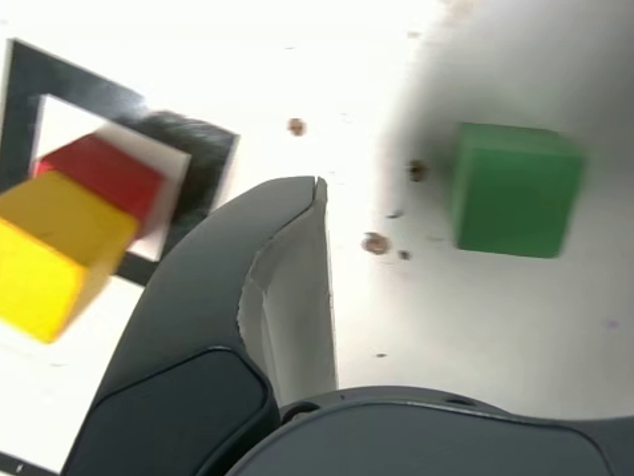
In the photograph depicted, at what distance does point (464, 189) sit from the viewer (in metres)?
0.191

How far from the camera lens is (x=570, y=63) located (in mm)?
200

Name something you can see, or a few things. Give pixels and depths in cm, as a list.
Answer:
- green cube (513, 189): 18.6 cm
- yellow cube (39, 254): 17.3 cm
- red cube (105, 170): 21.9 cm

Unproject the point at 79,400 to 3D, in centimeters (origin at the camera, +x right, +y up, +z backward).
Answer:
(-14.4, -9.8, -31.4)

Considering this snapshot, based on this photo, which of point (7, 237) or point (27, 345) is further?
point (27, 345)

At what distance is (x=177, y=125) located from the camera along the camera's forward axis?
23.1 cm

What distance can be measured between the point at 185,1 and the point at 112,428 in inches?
7.41

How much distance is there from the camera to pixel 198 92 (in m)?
0.224

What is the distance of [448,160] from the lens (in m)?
0.223

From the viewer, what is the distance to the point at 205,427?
0.065 m

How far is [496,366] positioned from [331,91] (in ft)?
0.530

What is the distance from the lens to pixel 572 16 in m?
0.193

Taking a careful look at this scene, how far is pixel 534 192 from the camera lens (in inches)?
7.27

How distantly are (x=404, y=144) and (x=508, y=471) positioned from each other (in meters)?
0.182

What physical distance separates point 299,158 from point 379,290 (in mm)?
76

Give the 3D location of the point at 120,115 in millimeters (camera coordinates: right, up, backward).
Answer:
(-88, 55, -233)

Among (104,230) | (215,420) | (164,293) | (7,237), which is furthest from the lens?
(104,230)

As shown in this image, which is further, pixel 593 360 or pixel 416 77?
pixel 593 360
